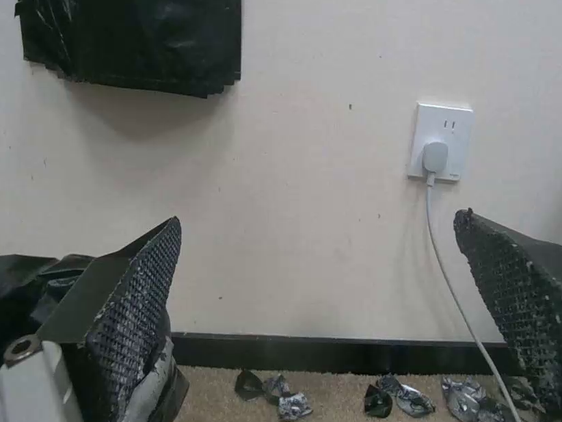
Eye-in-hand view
Query: Work out how far the spot at [193, 405] is from the camera's viewpoint.
A. 56 centimeters
B. 14 centimeters
C. 7 centimeters
D. 28 centimeters
Result: A. 56 centimeters
Query: Could you estimate how far the spot at [269, 145] is from the camera?
A. 85 centimeters
B. 54 centimeters
Result: B. 54 centimeters
Query: Can you estimate how far the spot at [32, 37] is from the spot at [281, 183]?
A. 24 centimeters
B. 40 centimeters
Result: B. 40 centimeters
Query: Estimate how far from the lens the spot at [32, 37] is.
A. 87 centimeters
B. 48 centimeters
C. 156 centimeters
Result: B. 48 centimeters
Query: does the spot at [154, 203] sit further than 130 centimeters away from the lens
A. Yes
B. No
Result: B. No
